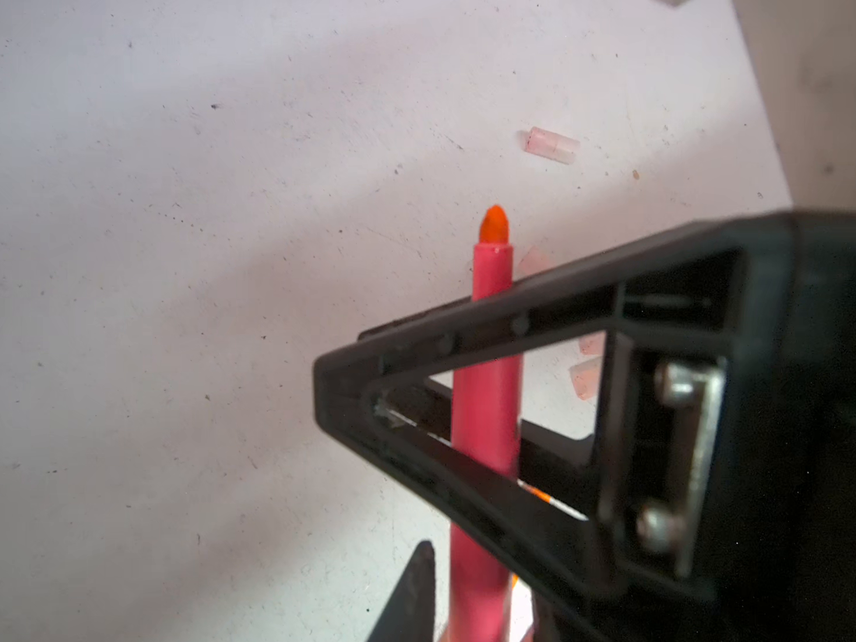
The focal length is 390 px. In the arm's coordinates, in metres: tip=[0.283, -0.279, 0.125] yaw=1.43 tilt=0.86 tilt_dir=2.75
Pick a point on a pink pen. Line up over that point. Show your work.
Pink pen: pixel (488, 576)
Where the gripper would land: (481, 564)
Error right in the image ≈ -0.001 m
Error up in the image ≈ 0.000 m
Image right, in the arm's axes = (cos(yaw), sin(yaw)) = (cos(1.43), sin(1.43)) = (0.140, 0.990)
Image up, in the arm's axes = (-sin(yaw), cos(yaw)) = (-0.990, 0.140)
Move = error right × image right + error up × image up = -0.001 × (0.140, 0.990) + 0.000 × (-0.990, 0.140) = (0.000, -0.001) m
Goal = tip + move = (0.283, -0.279) + (0.000, -0.001) = (0.283, -0.280) m
Length of the move = √(0.000² + (-0.001)²) = 0.001 m
Lined up before moving (within 0.02 m)? 0.001 < 0.02, so yes
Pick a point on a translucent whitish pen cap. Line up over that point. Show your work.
Translucent whitish pen cap: pixel (546, 144)
Where the gripper would land: (481, 564)
Error right in the image ≈ 0.077 m
Error up in the image ≈ 0.239 m
Image right, in the arm's axes = (cos(yaw), sin(yaw)) = (cos(1.43), sin(1.43)) = (0.140, 0.990)
Image up, in the arm's axes = (-sin(yaw), cos(yaw)) = (-0.990, 0.140)
Move = error right × image right + error up × image up = 0.077 × (0.140, 0.990) + 0.239 × (-0.990, 0.140) = (-0.226, 0.110) m
Goal = tip + move = (0.283, -0.279) + (-0.226, 0.110) = (0.057, -0.169) m
Length of the move = √((-0.226)² + 0.110²) = 0.251 m
Lined up before moving (within 0.02 m)? 0.251 ≥ 0.02, so no
